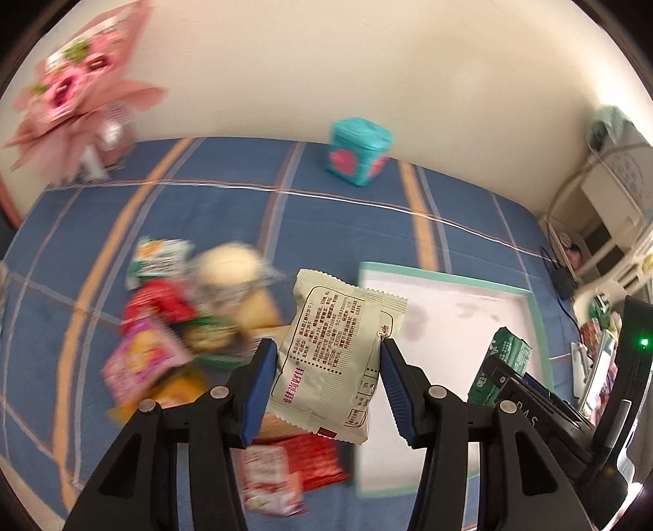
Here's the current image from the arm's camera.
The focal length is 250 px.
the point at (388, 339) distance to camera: 11.4 cm.
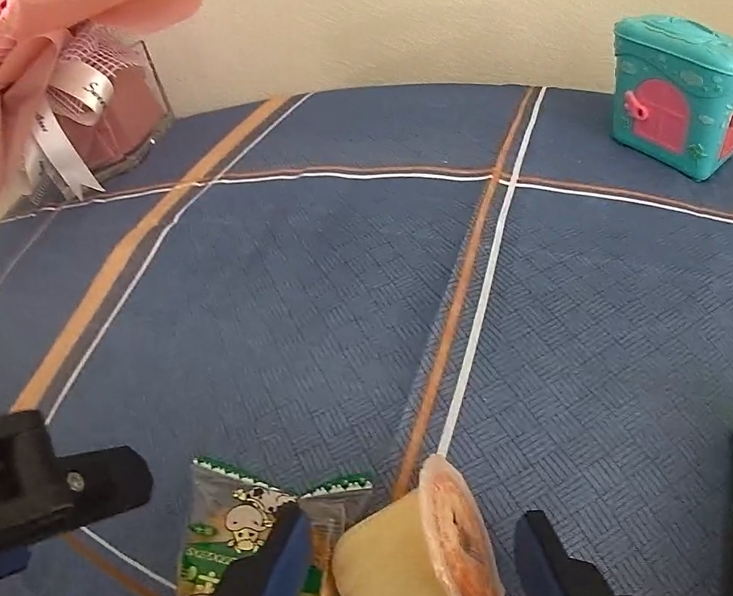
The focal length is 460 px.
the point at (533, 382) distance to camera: 14.8 cm.
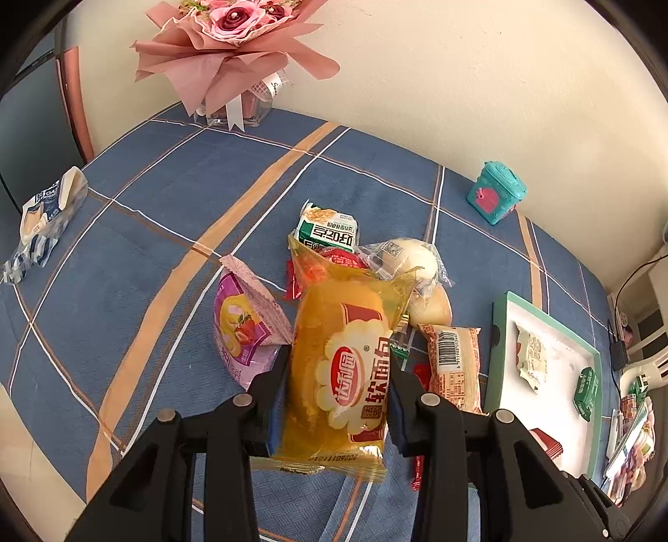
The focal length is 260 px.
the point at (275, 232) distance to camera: 27.1 cm.
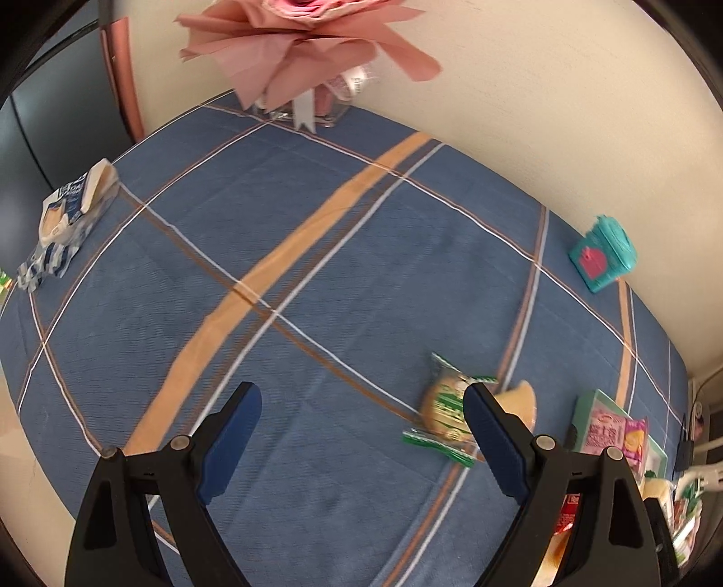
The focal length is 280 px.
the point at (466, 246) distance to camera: 27.6 cm.
